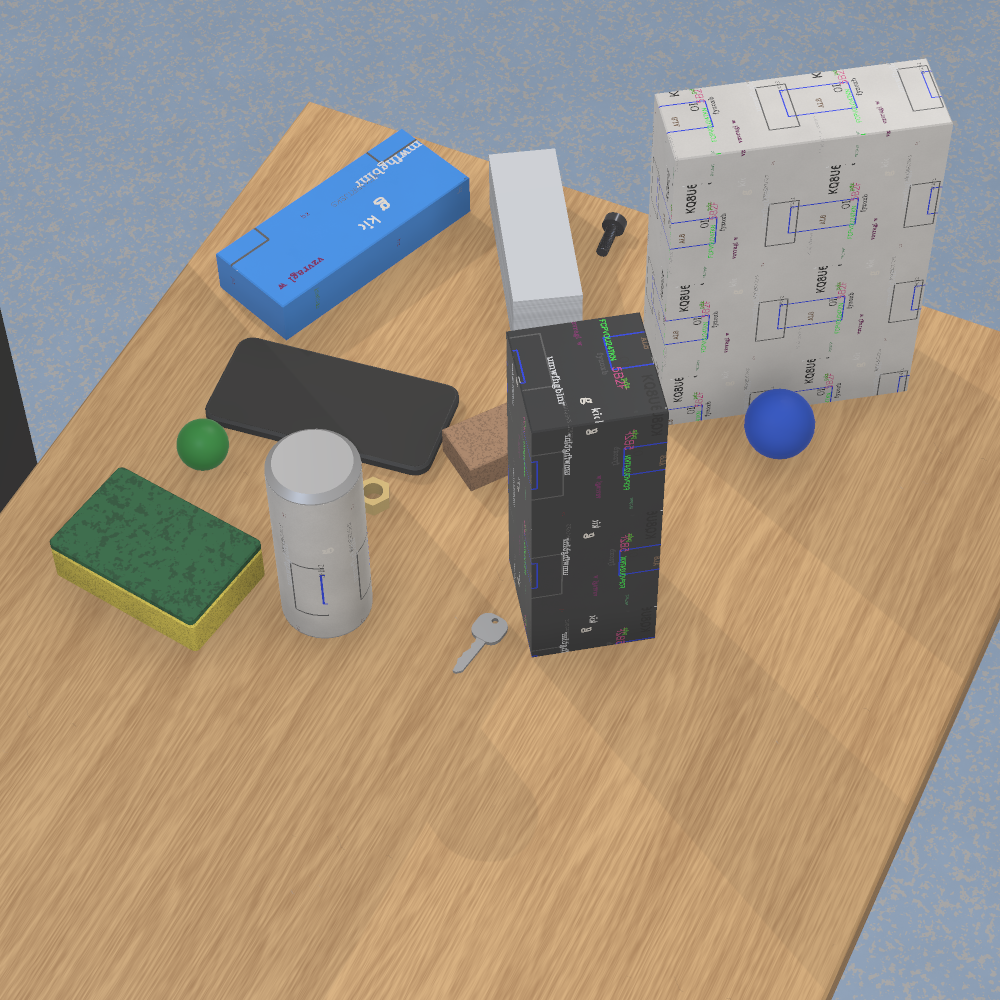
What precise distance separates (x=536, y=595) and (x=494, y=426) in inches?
6.35

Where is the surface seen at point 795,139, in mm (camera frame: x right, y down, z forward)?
(162, -198, 1438)

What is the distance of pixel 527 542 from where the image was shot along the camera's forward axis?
143.8cm

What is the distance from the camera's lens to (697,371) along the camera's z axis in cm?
157.5

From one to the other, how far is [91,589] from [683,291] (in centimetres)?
38.6

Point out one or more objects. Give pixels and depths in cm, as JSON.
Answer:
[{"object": "nut", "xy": [379, 489], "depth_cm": 157.6}, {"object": "ball", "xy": [202, 444], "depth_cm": 156.9}]

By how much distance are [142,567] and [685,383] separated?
1.129ft

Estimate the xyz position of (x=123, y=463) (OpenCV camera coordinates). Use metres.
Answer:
(-0.230, -0.022, 1.597)

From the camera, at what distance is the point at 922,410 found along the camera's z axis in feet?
5.303

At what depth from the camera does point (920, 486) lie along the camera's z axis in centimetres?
158.0

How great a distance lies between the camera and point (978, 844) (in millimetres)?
2496

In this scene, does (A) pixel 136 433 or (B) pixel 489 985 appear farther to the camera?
(A) pixel 136 433

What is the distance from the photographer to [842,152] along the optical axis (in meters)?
1.448

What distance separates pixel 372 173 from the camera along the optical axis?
1.702 meters

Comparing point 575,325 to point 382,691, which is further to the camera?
point 382,691

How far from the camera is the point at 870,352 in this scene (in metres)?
1.589

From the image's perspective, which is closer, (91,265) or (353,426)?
(353,426)

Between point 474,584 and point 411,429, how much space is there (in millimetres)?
118
